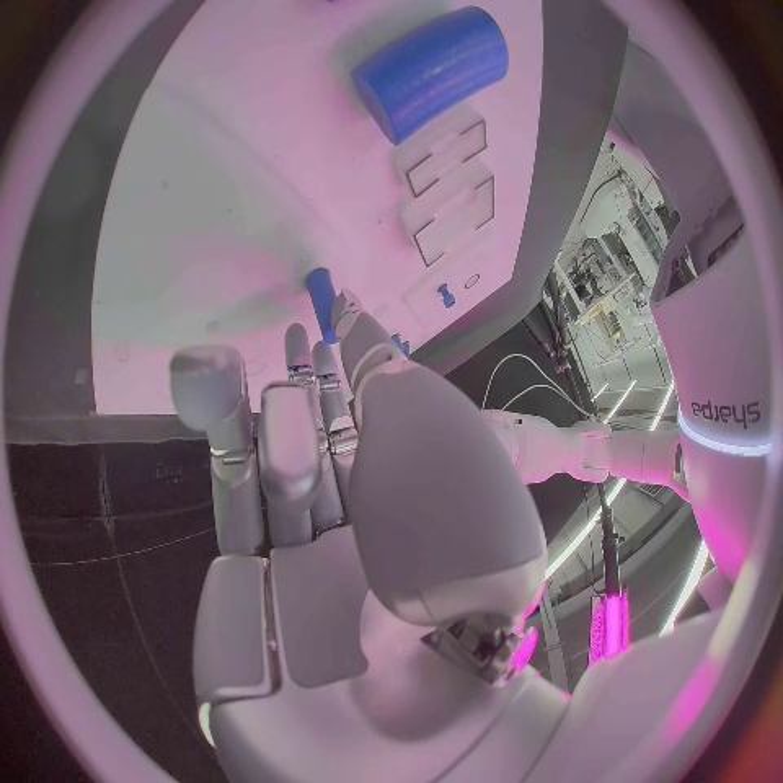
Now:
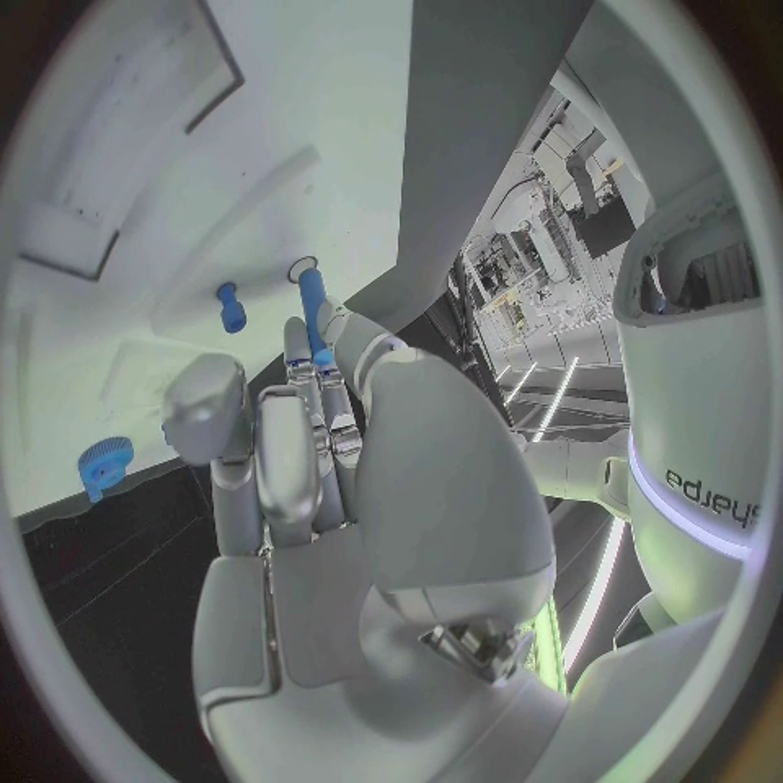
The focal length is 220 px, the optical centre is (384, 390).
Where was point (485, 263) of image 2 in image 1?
[578, 270]
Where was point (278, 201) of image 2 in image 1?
[469, 250]
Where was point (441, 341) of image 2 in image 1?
[536, 346]
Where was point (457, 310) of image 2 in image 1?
[551, 319]
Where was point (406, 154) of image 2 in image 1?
[520, 222]
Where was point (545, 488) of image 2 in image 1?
[624, 470]
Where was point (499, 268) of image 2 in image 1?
[593, 275]
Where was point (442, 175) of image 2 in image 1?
[537, 225]
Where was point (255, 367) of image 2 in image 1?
[417, 344]
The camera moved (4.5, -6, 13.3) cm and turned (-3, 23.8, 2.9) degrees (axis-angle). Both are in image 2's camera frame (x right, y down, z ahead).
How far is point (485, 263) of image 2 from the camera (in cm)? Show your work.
Same point in image 1: (578, 270)
Lens distortion: too large to triangulate
Depth by eye ~ 306.9 cm
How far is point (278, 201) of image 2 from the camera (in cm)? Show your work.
Same point in image 1: (469, 250)
Lens distortion: too large to triangulate
Depth by eye ~ 8.2 cm
